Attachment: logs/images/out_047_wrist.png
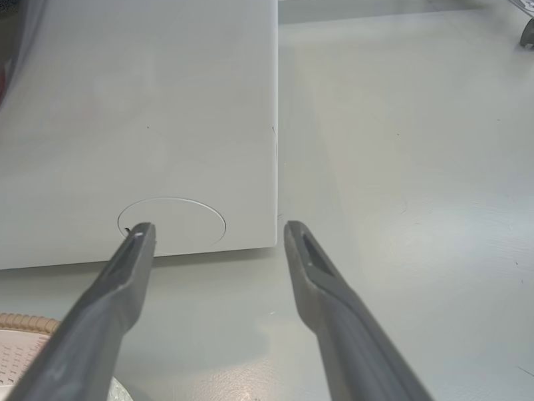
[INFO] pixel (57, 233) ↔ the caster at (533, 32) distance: 0.937 meters
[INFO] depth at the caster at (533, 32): 0.715 meters
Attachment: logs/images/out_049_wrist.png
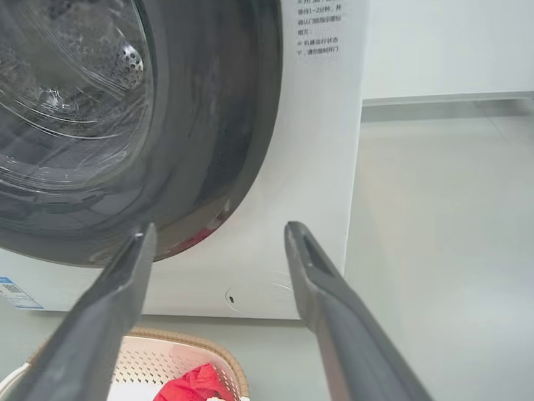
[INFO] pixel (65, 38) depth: 0.292 meters
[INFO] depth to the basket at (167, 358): 0.432 meters
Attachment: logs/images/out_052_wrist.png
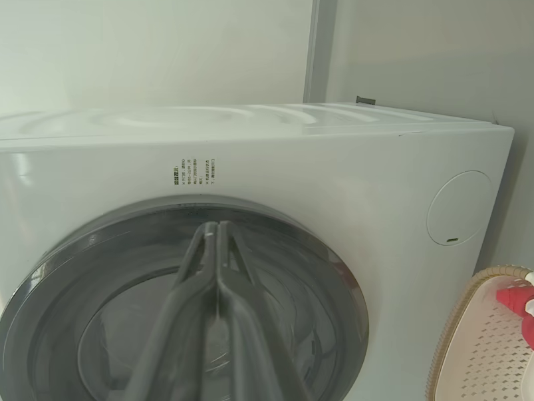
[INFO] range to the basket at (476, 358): 0.464 meters
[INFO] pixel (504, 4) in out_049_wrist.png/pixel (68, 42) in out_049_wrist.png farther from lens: Pixel (504, 4) in out_049_wrist.png
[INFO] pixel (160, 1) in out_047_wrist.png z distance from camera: 0.190 meters
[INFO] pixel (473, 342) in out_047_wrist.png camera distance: 0.351 meters
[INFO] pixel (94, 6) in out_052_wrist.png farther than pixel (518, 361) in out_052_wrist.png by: 0.380 meters
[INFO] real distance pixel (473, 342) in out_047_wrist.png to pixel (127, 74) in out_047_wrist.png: 0.413 meters
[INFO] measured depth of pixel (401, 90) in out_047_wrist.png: 0.672 meters
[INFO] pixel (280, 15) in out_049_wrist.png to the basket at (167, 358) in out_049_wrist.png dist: 0.429 meters
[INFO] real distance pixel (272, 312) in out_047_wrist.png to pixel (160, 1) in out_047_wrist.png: 0.327 meters
